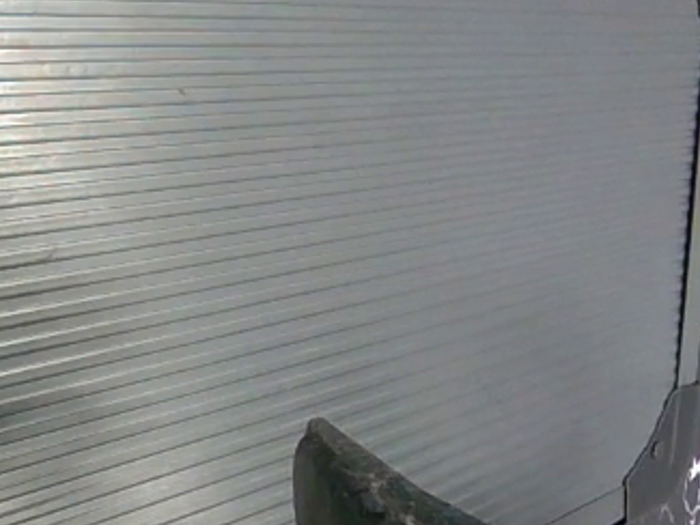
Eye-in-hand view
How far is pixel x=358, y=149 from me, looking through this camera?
19.8cm.

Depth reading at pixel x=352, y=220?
20.0cm.

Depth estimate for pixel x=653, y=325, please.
30.9cm.

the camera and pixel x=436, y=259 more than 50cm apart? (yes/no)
No.

